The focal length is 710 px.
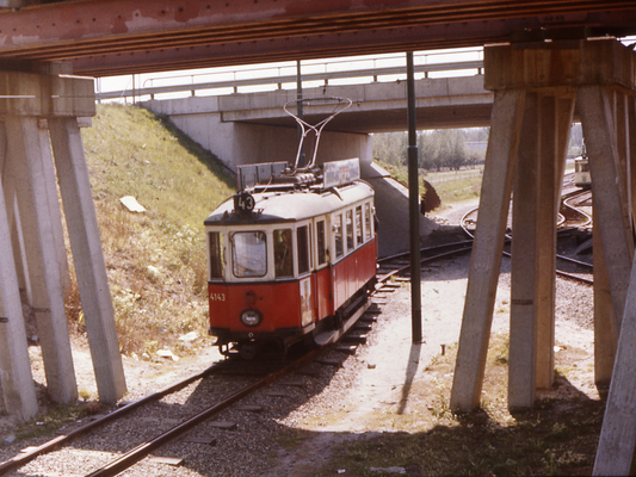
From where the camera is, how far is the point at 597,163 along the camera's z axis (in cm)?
850

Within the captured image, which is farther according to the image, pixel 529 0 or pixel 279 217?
pixel 279 217

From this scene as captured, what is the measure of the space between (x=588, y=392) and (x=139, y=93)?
24297mm

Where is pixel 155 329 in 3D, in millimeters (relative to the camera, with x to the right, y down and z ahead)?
(-3173, 1785, 13843)

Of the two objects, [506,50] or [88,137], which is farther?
[88,137]

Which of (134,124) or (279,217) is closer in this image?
(279,217)

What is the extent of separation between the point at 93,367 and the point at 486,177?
20.9ft

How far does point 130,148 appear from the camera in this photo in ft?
79.2

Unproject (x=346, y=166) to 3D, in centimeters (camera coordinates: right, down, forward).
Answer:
(59, -149, 1466)

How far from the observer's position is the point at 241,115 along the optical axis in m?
26.1

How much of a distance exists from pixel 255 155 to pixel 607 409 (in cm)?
2394

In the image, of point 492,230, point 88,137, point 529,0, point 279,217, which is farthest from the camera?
point 88,137

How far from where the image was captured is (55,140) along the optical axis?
10.6 meters

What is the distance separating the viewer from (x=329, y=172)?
1312 cm

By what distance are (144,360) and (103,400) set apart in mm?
2081

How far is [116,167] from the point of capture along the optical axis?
872 inches

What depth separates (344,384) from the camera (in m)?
11.1

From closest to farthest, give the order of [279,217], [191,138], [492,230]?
[492,230]
[279,217]
[191,138]

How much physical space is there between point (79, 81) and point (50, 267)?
287 centimetres

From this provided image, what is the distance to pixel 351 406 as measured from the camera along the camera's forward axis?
10.2 metres

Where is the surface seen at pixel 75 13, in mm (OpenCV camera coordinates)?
(-2967, -2755, 8650)

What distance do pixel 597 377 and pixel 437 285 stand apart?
26.6 ft

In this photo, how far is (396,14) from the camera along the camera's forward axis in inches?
313
